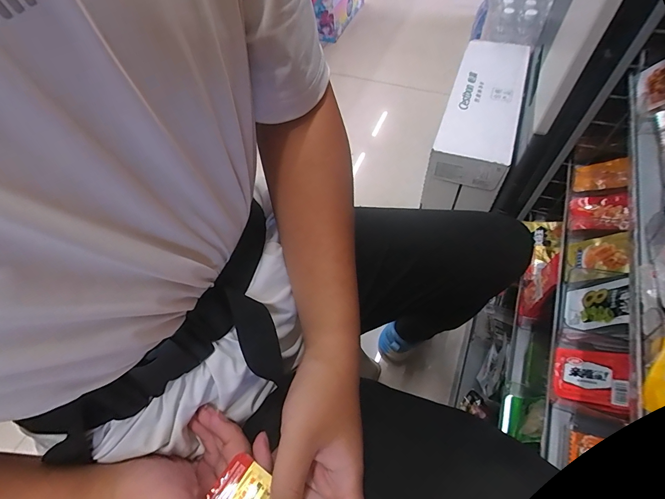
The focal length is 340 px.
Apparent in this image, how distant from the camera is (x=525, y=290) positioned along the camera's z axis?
2.268ft

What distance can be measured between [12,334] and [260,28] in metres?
0.222

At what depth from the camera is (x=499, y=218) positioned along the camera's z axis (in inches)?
20.80

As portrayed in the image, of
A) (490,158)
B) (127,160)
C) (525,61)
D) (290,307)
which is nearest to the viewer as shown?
(127,160)

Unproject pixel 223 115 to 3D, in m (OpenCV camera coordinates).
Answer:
(-0.070, -0.086, 0.221)

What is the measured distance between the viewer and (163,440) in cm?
27.4

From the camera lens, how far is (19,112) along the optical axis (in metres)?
0.135

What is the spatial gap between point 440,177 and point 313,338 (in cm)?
73.2

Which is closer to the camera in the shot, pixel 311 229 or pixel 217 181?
pixel 217 181

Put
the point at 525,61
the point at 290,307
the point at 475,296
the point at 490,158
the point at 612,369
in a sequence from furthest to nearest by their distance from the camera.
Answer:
the point at 525,61 → the point at 490,158 → the point at 475,296 → the point at 612,369 → the point at 290,307

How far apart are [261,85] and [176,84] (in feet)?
0.302

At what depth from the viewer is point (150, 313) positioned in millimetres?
212

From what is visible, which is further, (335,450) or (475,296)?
(475,296)

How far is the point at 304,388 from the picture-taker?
0.258 meters

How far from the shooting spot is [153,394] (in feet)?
0.863

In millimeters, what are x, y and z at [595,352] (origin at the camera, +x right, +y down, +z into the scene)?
(345, 136, 451)

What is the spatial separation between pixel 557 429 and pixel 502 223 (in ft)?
0.946

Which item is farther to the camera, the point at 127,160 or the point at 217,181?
the point at 217,181

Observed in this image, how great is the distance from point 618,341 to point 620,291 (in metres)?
0.064

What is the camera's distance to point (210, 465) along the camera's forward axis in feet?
0.957

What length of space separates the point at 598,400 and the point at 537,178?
1.642ft

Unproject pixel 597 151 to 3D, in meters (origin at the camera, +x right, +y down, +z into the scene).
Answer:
(0.494, -0.183, 0.642)

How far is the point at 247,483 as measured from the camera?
9.78 inches
